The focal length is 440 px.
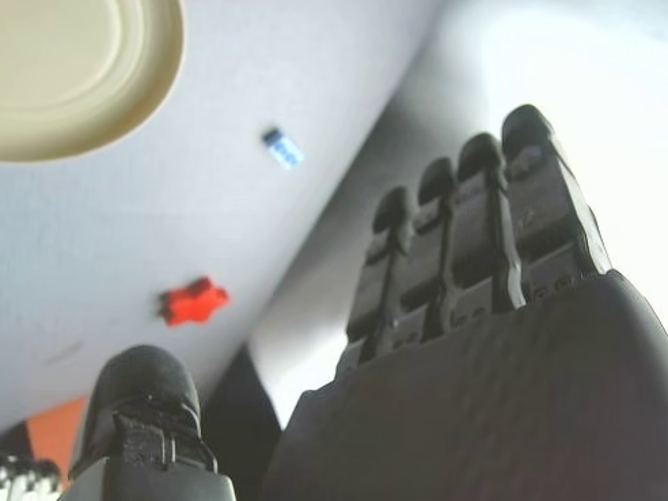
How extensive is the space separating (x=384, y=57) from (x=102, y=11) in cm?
16.2

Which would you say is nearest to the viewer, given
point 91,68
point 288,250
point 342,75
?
point 91,68

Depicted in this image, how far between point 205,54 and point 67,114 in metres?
0.07

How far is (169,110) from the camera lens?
0.821 feet

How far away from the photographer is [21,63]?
0.20 m

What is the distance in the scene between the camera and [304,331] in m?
0.45

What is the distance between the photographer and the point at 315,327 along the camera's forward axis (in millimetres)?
445

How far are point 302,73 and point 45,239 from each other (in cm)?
17.9

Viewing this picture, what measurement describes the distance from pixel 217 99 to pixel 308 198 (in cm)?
12.0

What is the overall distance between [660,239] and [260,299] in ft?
1.10

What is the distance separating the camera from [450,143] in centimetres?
30.8

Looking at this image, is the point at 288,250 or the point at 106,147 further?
the point at 288,250

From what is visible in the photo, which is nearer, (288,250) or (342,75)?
(342,75)

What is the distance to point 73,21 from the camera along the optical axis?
198 mm

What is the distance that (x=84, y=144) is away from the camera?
0.766 feet

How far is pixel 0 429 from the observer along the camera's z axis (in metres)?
0.39

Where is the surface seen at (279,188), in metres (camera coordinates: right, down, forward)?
(-0.040, -0.046, 0.335)

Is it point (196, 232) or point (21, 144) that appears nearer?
point (21, 144)

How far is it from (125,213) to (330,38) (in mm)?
164

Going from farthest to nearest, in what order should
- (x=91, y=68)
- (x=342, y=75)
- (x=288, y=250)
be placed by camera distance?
(x=288, y=250) → (x=342, y=75) → (x=91, y=68)

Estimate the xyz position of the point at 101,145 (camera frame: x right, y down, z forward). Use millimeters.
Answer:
(-114, -52, 233)

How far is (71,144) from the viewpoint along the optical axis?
0.23 m

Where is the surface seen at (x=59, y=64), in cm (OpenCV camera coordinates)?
(-12.0, -8.1, 20.7)
